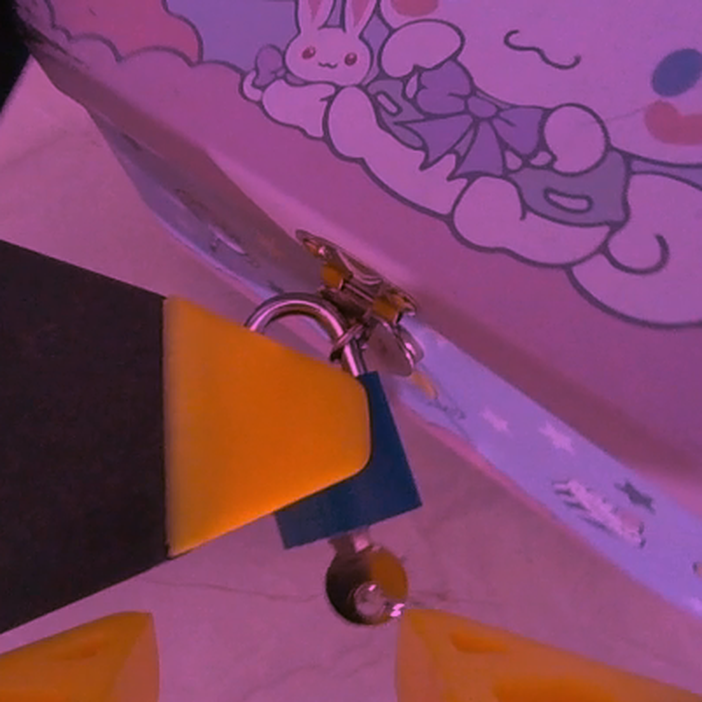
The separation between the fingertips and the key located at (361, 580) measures 26 mm.
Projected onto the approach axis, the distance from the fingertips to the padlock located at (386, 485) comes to 29 mm.
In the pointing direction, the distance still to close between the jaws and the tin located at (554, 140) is 28 mm.
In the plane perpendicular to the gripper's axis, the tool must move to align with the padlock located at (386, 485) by 19 mm to the right and 7 mm up.
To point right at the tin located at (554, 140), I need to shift 37 mm to the right and 62 mm up.
